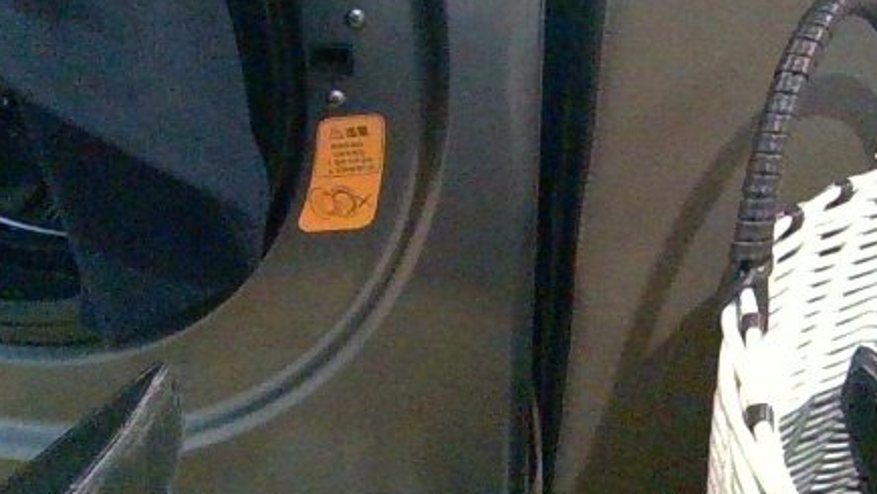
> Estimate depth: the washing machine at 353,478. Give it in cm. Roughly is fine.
Approximately 48 centimeters.
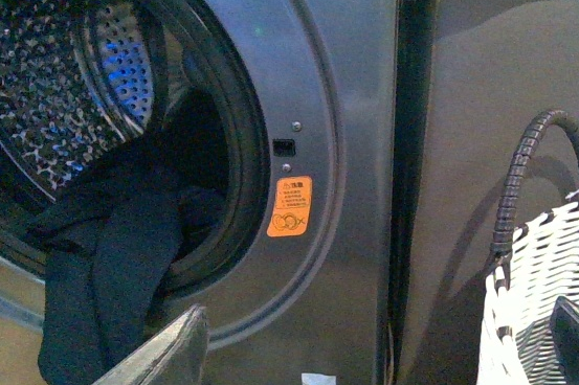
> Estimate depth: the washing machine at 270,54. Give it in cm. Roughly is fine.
Approximately 31 centimeters.
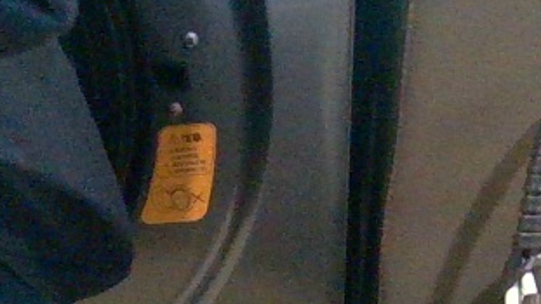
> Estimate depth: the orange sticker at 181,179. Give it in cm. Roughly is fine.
Approximately 37 centimeters.
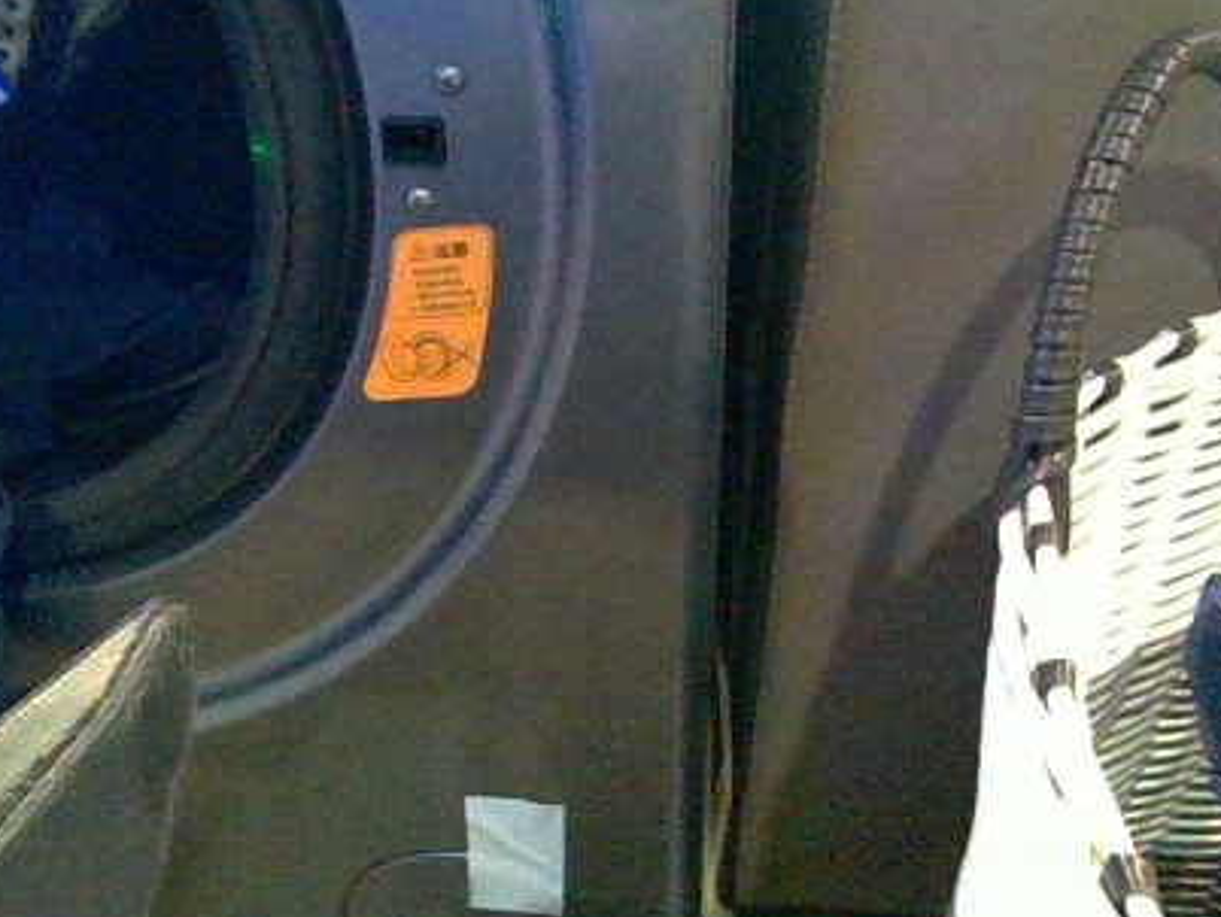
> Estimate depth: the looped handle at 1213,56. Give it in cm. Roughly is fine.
Approximately 27 centimeters.
